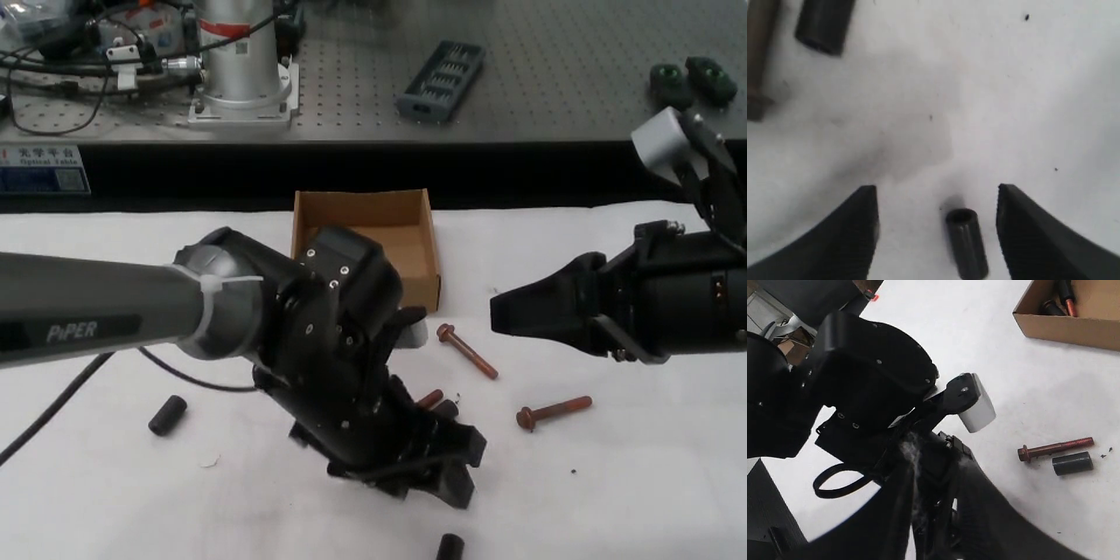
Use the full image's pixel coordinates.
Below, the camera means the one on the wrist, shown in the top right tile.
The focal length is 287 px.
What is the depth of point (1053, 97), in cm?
21.2
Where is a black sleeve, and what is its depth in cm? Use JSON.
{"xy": [968, 242], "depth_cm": 15.2}
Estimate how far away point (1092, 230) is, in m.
0.257
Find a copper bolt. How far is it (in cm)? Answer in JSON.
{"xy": [759, 58], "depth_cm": 10.3}
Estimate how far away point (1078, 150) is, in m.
0.235
